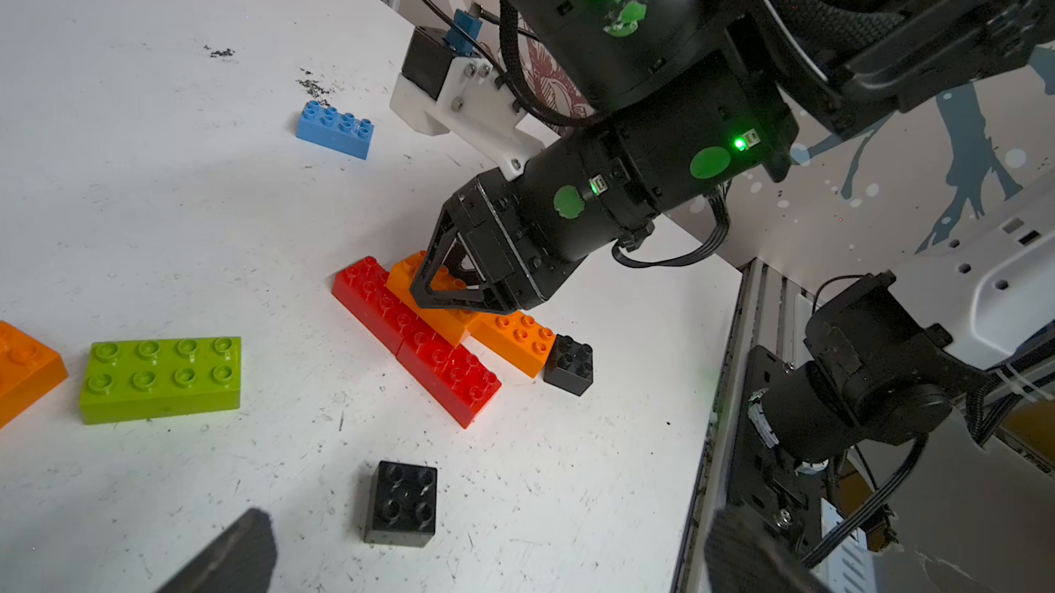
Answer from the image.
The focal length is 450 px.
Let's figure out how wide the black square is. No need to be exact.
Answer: 4 cm
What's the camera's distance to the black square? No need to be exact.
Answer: 33 cm
